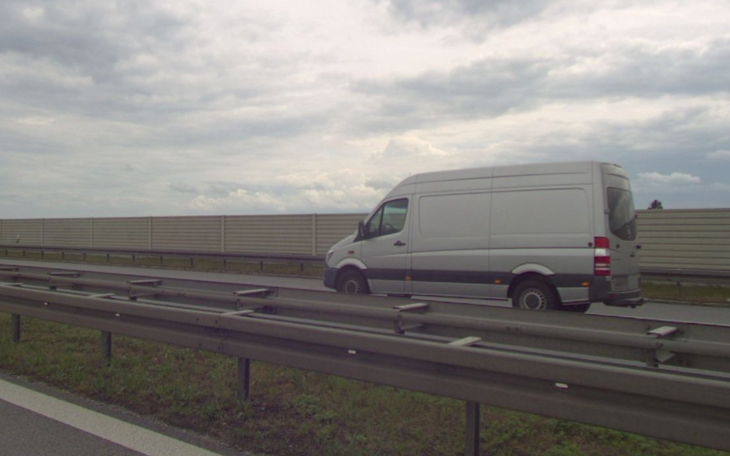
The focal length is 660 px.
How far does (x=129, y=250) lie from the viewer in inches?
1137

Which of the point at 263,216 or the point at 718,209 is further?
the point at 263,216

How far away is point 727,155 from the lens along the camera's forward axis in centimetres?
986

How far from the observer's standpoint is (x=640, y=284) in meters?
10.3

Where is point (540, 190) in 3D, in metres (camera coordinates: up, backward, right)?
(0.60, -11.24, 2.82)

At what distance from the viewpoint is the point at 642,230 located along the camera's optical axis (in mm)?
10338

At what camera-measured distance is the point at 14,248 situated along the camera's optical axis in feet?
113

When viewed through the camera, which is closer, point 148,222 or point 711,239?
point 711,239

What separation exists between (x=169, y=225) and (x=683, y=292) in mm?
24303

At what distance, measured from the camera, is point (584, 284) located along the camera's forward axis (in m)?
10.8

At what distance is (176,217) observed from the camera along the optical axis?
97.9 feet

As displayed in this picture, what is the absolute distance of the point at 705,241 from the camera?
9877mm

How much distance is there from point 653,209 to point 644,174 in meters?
0.53

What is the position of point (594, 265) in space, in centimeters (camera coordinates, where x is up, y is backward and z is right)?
(-55, -1064, 344)

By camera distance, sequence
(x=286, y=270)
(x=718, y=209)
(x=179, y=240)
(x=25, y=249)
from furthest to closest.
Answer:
1. (x=25, y=249)
2. (x=179, y=240)
3. (x=286, y=270)
4. (x=718, y=209)

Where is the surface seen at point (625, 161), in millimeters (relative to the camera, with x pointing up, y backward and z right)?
(1001, -10677, 3924)

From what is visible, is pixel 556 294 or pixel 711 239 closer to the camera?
pixel 711 239

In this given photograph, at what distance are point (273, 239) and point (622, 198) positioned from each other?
58.1ft

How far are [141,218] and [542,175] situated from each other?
2432 cm

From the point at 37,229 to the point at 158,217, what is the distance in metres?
11.1

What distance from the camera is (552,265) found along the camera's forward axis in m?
11.0

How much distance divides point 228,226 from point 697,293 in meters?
20.9

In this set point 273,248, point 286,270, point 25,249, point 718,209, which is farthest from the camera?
point 25,249
